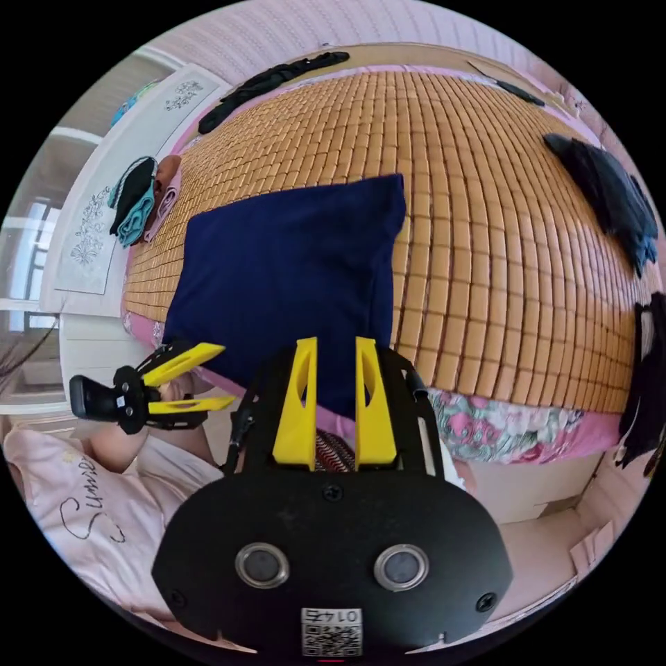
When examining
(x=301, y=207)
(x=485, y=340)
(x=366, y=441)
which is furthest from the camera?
(x=301, y=207)

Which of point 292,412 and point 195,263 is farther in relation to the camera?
point 195,263

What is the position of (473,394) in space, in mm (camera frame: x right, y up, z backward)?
(168, -65, -185)

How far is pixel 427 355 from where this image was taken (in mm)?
204

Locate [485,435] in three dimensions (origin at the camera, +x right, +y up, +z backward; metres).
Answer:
(0.197, -0.123, -0.181)

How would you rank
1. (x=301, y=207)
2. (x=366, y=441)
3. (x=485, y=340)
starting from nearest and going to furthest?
1. (x=366, y=441)
2. (x=485, y=340)
3. (x=301, y=207)

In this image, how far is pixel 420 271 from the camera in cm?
20.8

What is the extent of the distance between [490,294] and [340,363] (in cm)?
19.9

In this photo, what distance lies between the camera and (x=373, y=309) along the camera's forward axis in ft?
0.69

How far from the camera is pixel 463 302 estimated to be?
189 millimetres

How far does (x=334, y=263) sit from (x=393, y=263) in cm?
7.2

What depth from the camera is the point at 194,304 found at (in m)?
0.32

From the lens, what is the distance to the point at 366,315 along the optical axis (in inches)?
8.56

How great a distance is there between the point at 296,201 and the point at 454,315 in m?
0.28

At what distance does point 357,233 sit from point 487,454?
1.126ft

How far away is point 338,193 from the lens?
0.23 m

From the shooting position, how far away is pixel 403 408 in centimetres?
7.3

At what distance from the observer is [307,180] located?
0.27 metres

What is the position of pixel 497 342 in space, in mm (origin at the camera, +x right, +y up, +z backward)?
(194, -5, -175)

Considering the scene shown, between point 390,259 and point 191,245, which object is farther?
point 191,245

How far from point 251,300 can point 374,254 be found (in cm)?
18.6

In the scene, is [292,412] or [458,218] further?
[458,218]

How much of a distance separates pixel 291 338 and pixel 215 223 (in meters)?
0.30
